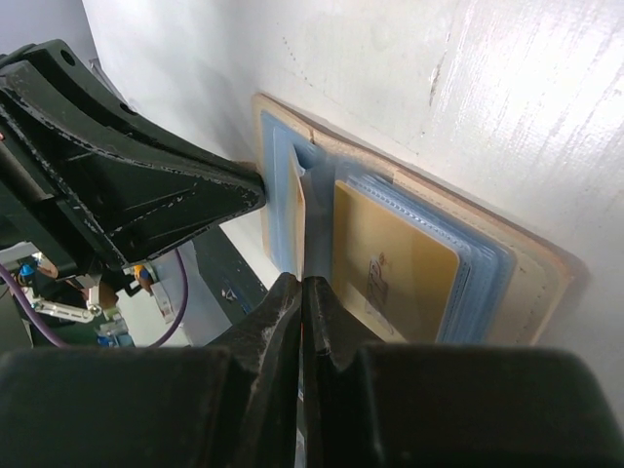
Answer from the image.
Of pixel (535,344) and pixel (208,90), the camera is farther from pixel (208,90).
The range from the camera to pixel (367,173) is 137 mm.
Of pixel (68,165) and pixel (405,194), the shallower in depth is pixel (405,194).
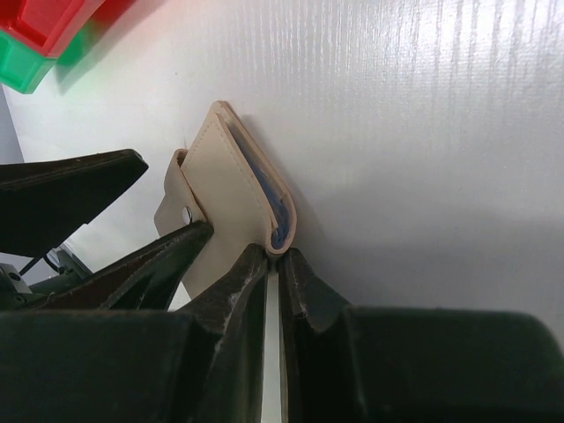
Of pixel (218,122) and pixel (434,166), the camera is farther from pixel (218,122).
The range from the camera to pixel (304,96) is 126 mm.
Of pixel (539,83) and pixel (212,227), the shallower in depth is pixel (539,83).
